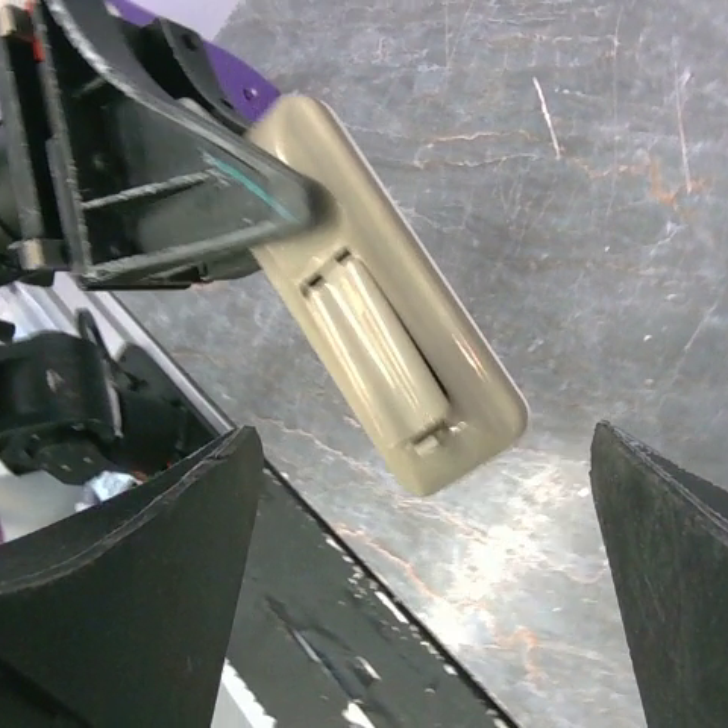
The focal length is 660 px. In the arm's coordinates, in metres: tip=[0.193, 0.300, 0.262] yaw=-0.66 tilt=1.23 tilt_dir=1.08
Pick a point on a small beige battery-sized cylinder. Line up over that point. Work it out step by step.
Small beige battery-sized cylinder: pixel (436, 401)
Going straight down, the gripper lands at: (622, 517)
Gap right in the image ≈ -0.016 m
Gap up in the image ≈ 0.021 m
Image right, in the arm's axes = (cos(yaw), sin(yaw)) = (cos(-0.66), sin(-0.66)) = (0.790, -0.613)
Image up, in the arm's axes = (-sin(yaw), cos(yaw)) = (0.613, 0.790)
Move = gap right × image right + gap up × image up = -0.016 × (0.790, -0.613) + 0.021 × (0.613, 0.790) = (0.000, 0.026) m
Goal = tip + move = (0.193, 0.300) + (0.000, 0.026) = (0.193, 0.326) m
Length of the move = √(0.000² + 0.026²) = 0.026 m
Lined up to begin with (within 0.02 m)? 0.026 ≥ 0.02, so no
